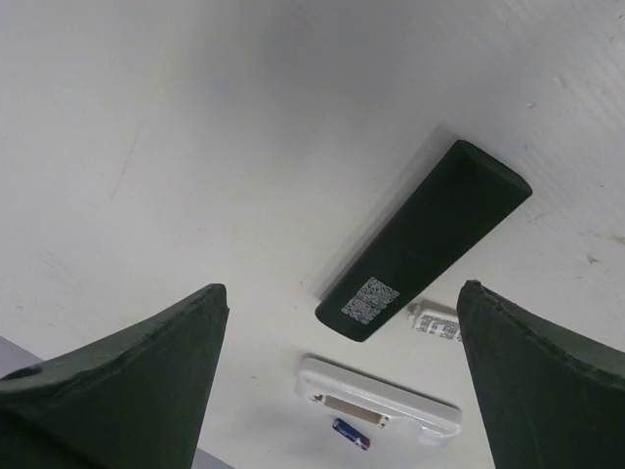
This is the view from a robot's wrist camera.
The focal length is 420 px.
**From the camera, how far is pixel (x=624, y=77)?**
5.5 inches.

**How far does the camera sit from pixel (x=128, y=320)?**
About 15.9 inches from the camera.

**I want to know how far the black remote near (x=430, y=234) is from the camera.**
About 7.8 inches.

**From where the camera stands, is pixel (x=146, y=310) or pixel (x=553, y=341) closer?**
Pixel (x=553, y=341) is closer to the camera.

**Can you tell me which is farther away, pixel (x=598, y=408) or pixel (x=494, y=344)?**
The more distant is pixel (x=494, y=344).

**the depth at pixel (x=31, y=267)?**
I'd estimate 15.7 inches.

